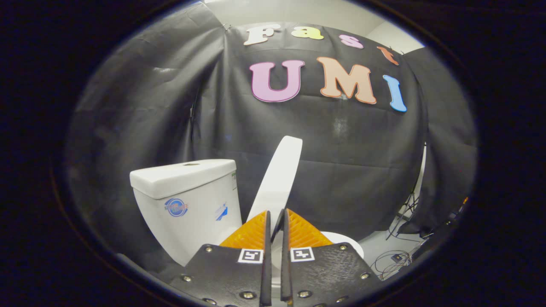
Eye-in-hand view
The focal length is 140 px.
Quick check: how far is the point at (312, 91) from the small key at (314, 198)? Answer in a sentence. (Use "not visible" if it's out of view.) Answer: not visible
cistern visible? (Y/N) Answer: Y
